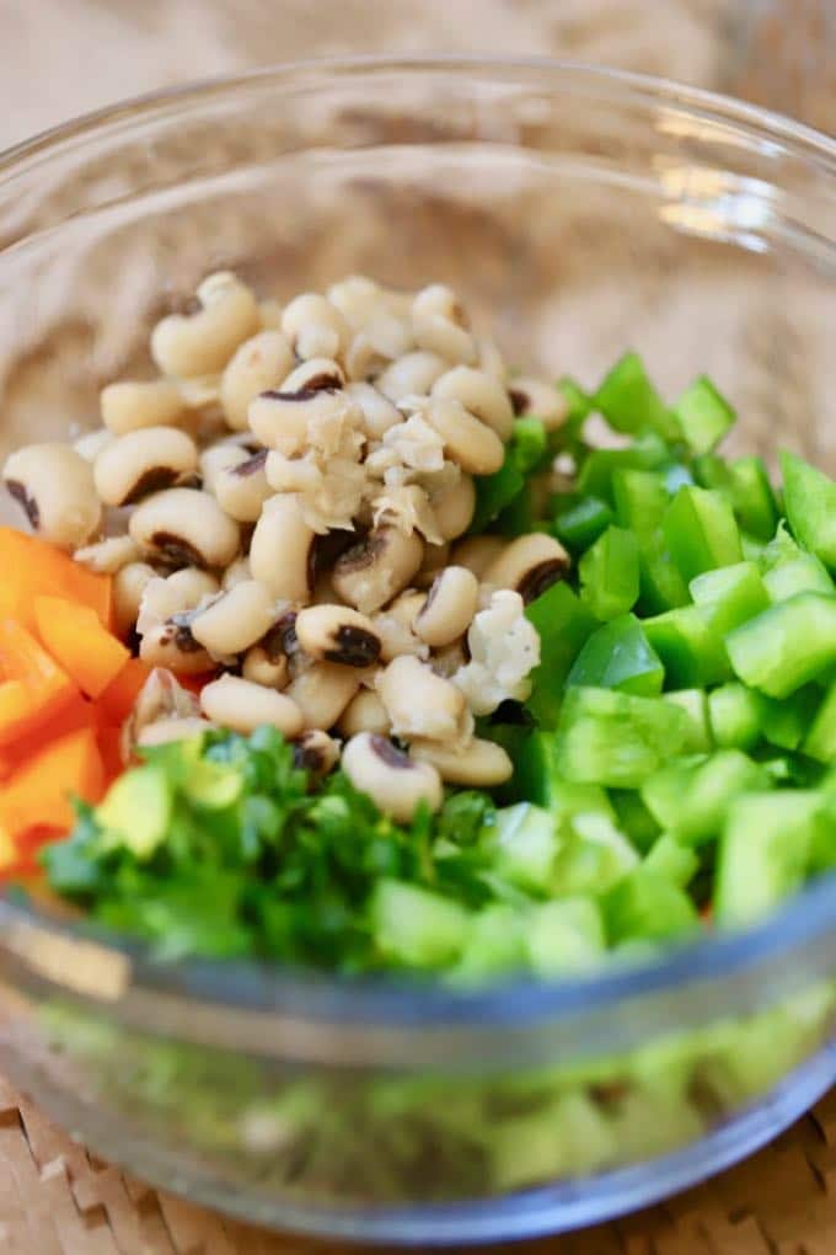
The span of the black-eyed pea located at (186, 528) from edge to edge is 0.008m.
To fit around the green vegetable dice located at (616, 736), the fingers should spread 0.009m.
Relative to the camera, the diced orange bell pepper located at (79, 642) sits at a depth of 0.216m.
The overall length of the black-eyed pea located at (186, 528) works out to 0.011m.
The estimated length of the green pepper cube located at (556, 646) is 0.014m.
